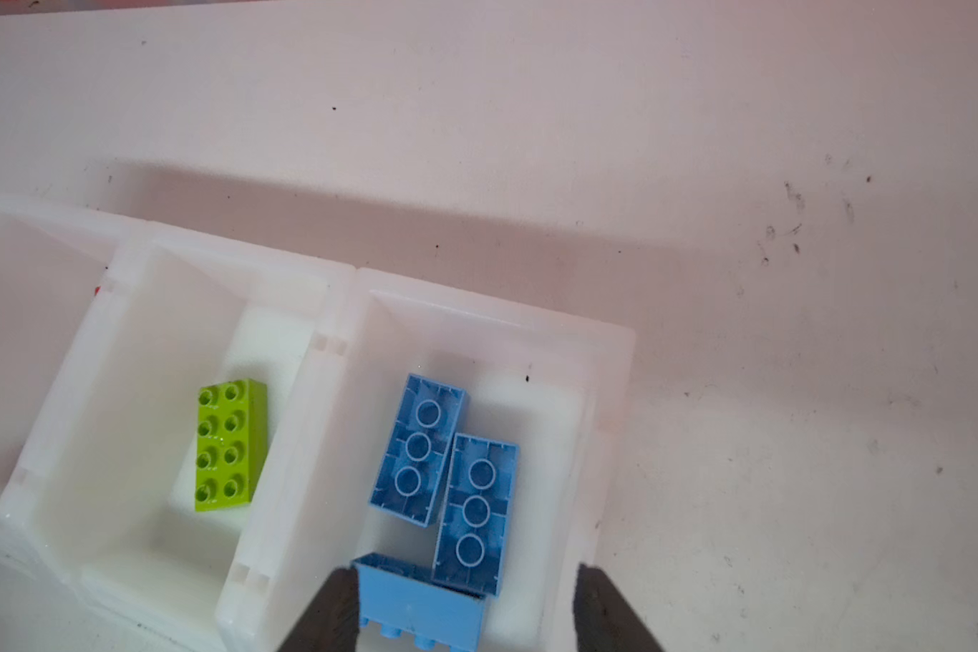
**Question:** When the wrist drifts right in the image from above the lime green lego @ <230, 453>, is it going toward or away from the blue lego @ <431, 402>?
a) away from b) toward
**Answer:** b)

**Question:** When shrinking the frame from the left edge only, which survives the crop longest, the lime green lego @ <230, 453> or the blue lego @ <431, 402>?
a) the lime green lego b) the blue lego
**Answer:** b)

